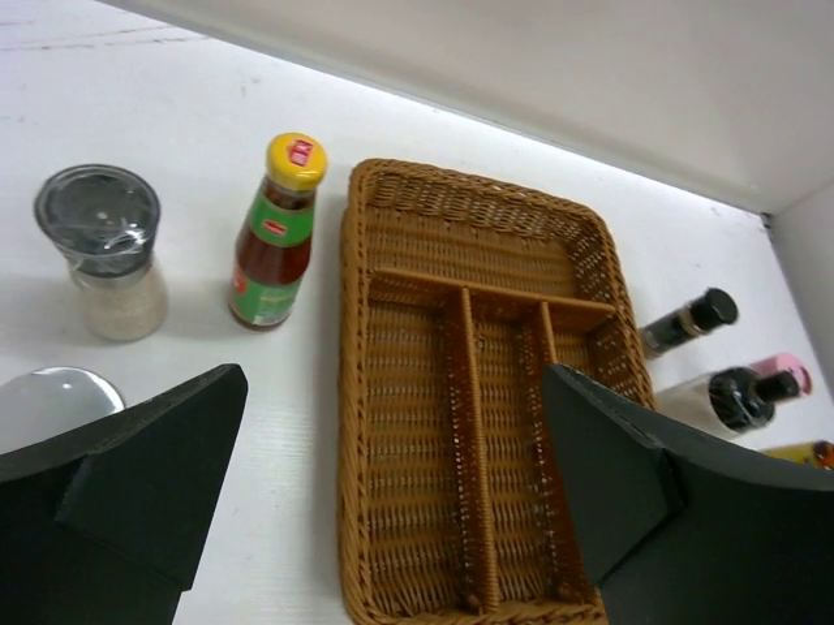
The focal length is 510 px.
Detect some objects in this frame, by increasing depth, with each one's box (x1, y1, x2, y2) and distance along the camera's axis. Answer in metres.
- glass jar: [35, 165, 168, 341]; 0.282 m
- red sauce bottle: [228, 133, 327, 331]; 0.318 m
- brown wicker basket: [339, 160, 653, 625]; 0.450 m
- glass jar: [640, 288, 739, 359]; 0.495 m
- pink container: [748, 353, 813, 397]; 0.499 m

